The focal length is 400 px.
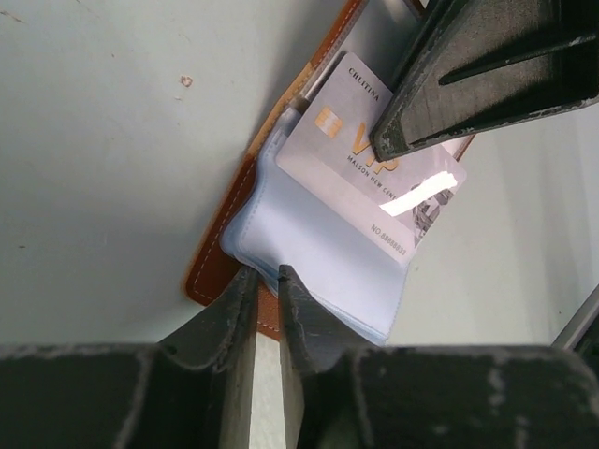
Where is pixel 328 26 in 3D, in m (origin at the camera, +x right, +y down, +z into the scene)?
(0.012, -0.087, 0.178)

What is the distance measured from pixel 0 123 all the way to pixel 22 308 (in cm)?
5.2

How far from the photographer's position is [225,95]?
0.481 feet

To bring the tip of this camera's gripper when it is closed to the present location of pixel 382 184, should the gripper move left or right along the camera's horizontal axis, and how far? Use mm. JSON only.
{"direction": "right", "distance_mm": 48}

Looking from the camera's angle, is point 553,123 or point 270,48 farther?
point 553,123

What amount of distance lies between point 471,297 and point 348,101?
156mm

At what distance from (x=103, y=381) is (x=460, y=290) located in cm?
24.7

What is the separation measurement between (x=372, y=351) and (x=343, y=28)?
0.178 metres

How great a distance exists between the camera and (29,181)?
108 mm

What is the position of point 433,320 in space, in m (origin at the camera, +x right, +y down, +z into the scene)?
(0.075, 0.054, 0.232)

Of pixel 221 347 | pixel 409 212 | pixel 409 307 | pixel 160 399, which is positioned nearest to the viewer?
pixel 160 399

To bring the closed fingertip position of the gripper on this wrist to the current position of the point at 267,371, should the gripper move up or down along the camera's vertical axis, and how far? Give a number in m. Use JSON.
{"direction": "down", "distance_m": 0.041}

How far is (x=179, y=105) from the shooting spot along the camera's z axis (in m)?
0.135

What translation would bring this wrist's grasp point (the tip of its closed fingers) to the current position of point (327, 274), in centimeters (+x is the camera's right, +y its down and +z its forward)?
(2.3, 0.2, 1.6)

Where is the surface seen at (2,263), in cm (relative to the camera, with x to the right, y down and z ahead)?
(-8.2, 1.1, 10.4)

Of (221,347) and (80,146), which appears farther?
(80,146)

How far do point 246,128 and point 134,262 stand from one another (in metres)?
0.065

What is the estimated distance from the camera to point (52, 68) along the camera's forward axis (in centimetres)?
11.1

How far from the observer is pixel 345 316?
0.564 ft

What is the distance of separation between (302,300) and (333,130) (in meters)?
0.084

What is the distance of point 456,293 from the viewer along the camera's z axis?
246mm

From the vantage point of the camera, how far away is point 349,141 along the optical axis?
0.169 meters

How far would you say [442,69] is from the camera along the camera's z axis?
0.155 metres

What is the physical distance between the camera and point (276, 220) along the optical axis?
0.152 m

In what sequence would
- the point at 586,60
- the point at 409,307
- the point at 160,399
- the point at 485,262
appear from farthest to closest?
the point at 485,262
the point at 409,307
the point at 586,60
the point at 160,399

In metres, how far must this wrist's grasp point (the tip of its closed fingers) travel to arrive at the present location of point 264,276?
0.002

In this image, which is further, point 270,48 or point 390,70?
point 390,70
